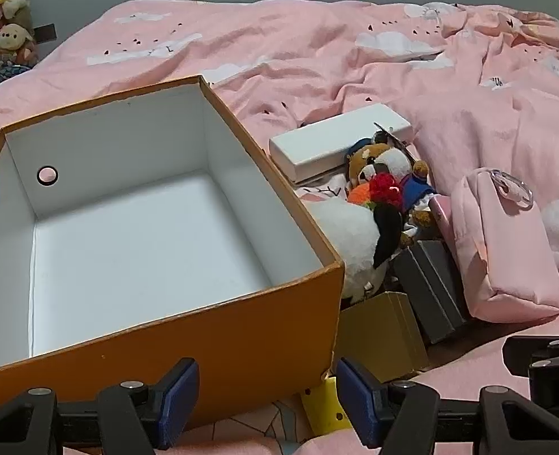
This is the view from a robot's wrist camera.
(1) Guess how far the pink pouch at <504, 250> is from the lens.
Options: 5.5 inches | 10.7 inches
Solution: 10.7 inches
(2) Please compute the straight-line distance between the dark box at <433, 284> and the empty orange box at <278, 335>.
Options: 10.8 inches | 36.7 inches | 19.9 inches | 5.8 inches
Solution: 5.8 inches
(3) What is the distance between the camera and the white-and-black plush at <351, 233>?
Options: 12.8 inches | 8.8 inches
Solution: 12.8 inches
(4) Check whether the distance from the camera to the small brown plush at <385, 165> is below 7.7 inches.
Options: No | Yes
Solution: No
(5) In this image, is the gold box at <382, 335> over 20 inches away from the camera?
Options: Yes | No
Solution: No
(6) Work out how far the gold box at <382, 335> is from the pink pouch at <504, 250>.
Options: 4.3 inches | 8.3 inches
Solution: 4.3 inches
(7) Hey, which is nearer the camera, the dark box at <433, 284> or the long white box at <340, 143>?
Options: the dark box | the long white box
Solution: the dark box
